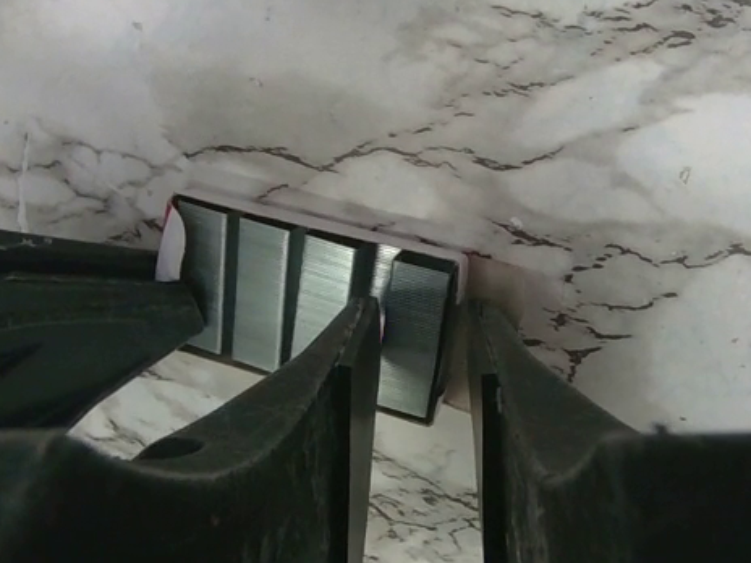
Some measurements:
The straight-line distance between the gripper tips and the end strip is 1.0 centimeters.
